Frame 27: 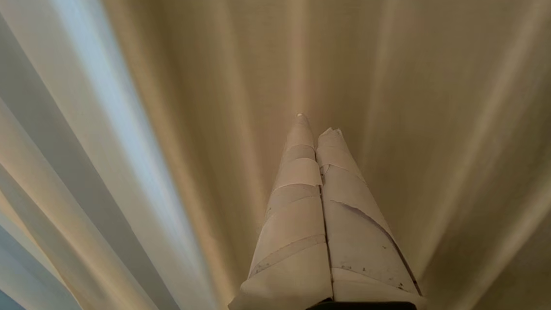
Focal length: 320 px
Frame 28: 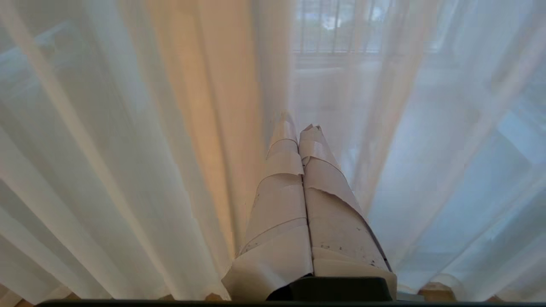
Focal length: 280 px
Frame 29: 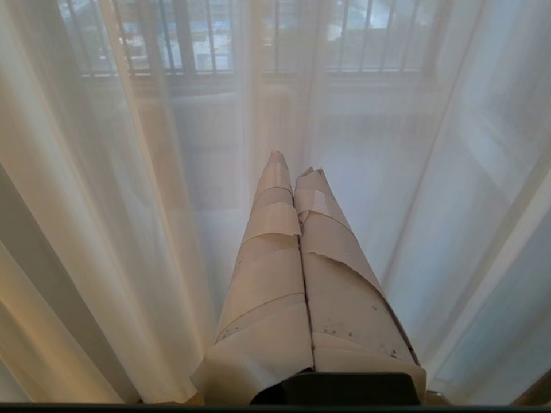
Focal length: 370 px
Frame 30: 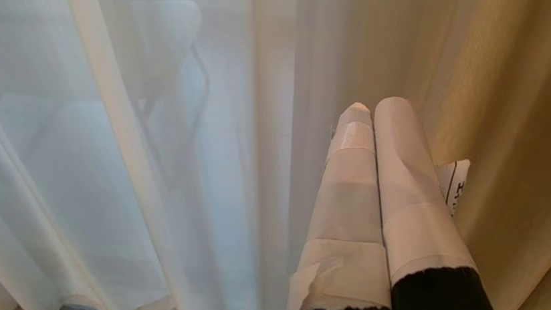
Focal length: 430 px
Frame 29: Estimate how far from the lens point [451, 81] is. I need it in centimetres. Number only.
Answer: 59.2
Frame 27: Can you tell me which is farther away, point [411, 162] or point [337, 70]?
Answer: point [411, 162]
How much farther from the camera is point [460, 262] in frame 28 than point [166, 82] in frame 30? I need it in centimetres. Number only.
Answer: 36.3
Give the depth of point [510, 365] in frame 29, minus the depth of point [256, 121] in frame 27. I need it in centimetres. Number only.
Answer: 29.0
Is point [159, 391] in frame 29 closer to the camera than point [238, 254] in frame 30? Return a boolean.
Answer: False
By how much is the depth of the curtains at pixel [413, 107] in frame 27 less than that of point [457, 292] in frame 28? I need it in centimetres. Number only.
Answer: 53.2
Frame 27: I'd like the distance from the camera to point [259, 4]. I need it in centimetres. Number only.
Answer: 48.4
